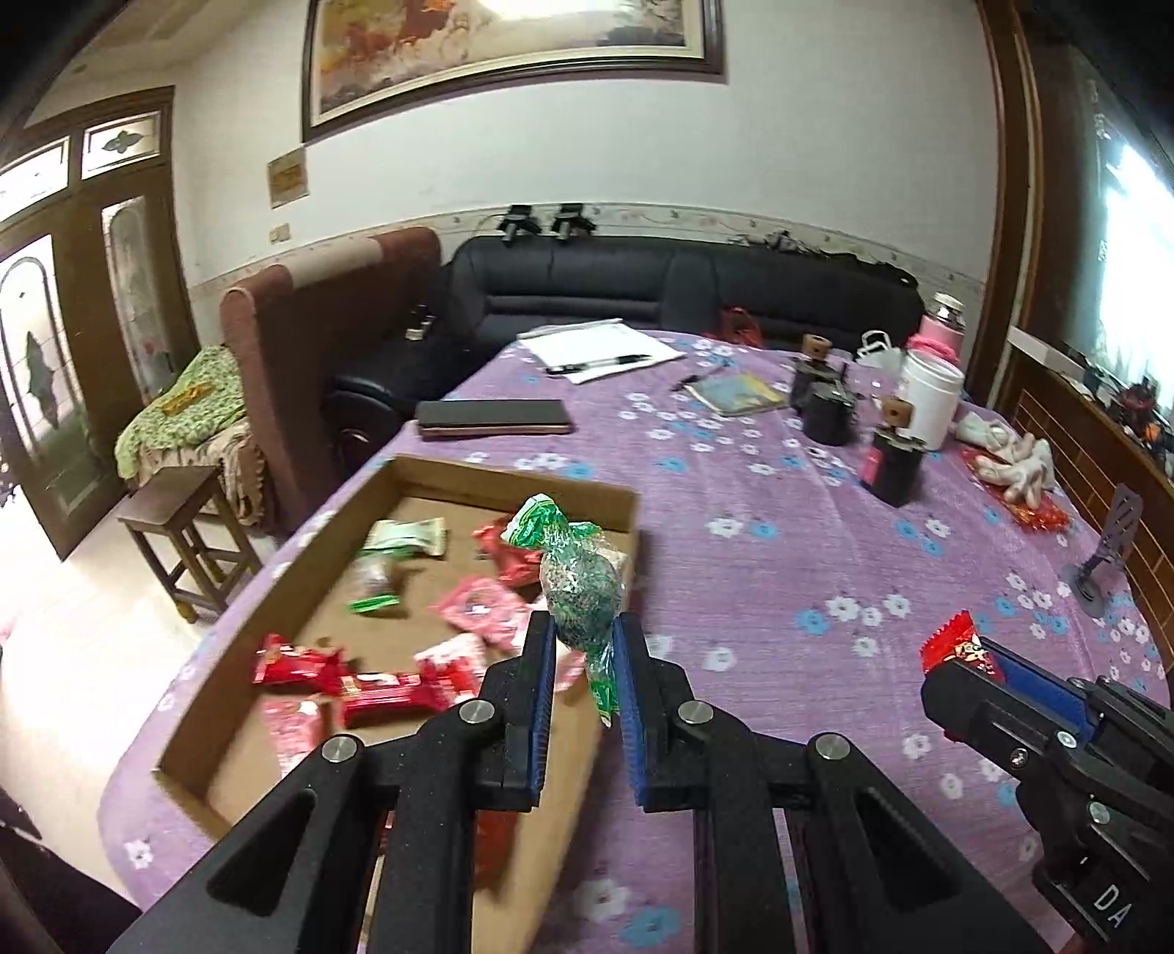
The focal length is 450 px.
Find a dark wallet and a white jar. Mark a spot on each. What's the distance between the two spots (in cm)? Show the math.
Dark wallet: pixel (491, 417), depth ≈ 44.6 cm
White jar: pixel (929, 395), depth ≈ 40.5 cm
Gap in the image plane ≈ 50.6 cm
Depth gap = 44.6 - 40.5 = 4.1 cm
Distance = √(gap in the image plane² + depth gap²) = √(50.6² + 4.1²) = 50.8 cm
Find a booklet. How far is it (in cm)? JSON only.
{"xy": [738, 393], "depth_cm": 52.5}
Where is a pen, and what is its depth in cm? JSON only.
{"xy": [630, 359], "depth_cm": 60.8}
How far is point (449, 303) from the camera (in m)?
1.509
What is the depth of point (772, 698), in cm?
22.3
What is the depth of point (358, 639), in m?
0.249
